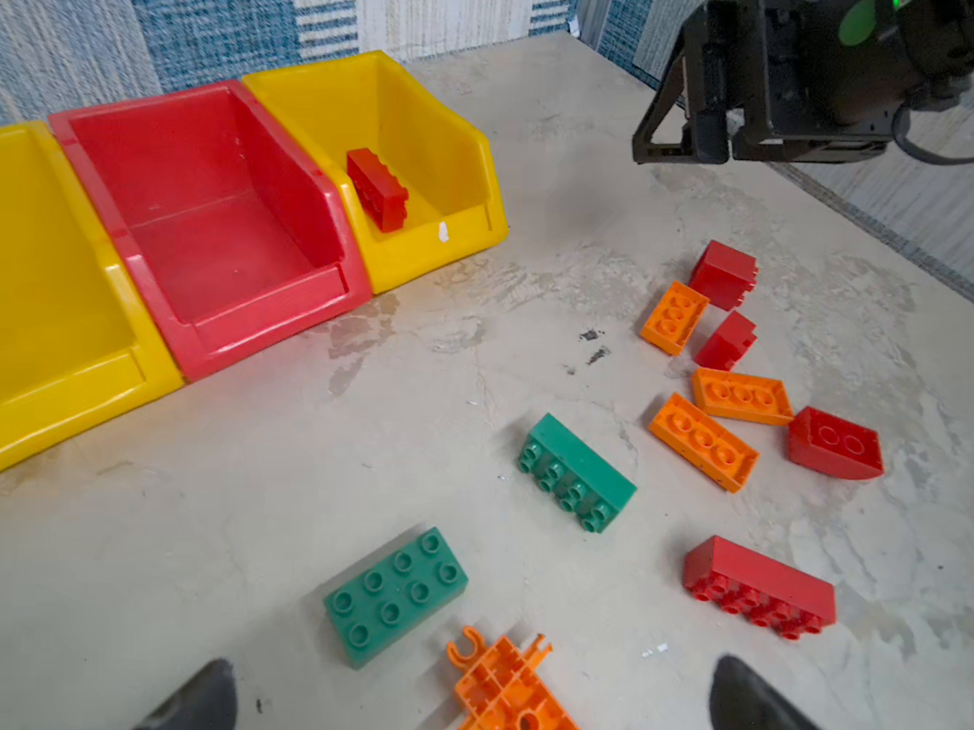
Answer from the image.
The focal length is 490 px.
the orange plate at pixel (747, 398)/the green brick at pixel (419, 579) farther from lens: The orange plate
lens-to-orange brick at pixel (713, 449) distance: 12 in
